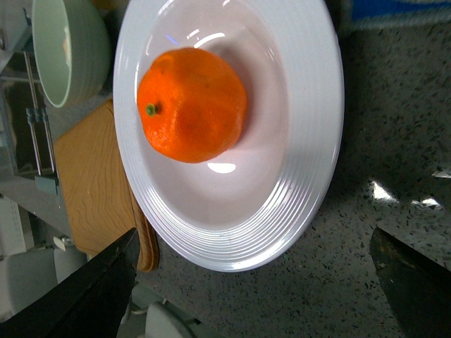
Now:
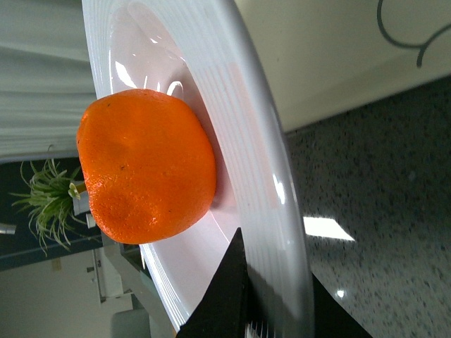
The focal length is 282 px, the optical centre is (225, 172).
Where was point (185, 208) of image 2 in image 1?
moved
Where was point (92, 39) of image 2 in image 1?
out of view
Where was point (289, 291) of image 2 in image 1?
on the gripper
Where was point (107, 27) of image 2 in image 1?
out of view
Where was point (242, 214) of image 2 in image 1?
moved
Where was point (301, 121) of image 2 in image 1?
out of view
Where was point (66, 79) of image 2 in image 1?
out of view
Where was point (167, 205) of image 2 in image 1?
moved
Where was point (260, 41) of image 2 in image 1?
out of view
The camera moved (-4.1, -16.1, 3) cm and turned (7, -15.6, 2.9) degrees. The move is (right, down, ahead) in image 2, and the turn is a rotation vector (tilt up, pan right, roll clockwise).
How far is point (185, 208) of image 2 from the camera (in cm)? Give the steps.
In image 1: it moved, so can't triangulate
Depth by eye ≈ 11.9 cm
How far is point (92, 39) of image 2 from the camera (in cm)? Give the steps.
In image 1: out of view, so can't triangulate
Depth by eye ≈ 16.9 cm
